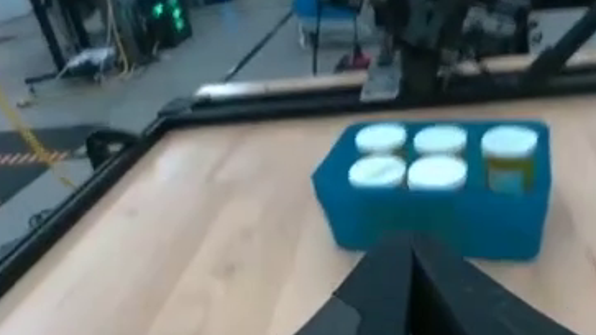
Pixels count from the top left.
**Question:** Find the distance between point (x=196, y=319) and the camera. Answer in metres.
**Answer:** 0.41

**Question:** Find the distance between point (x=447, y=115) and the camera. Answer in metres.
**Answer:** 0.65

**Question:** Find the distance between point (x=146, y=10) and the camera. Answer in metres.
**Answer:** 4.77

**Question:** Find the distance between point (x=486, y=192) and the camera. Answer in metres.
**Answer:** 0.36

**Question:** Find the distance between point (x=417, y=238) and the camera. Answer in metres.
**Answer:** 0.10

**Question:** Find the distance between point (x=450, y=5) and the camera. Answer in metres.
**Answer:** 0.45

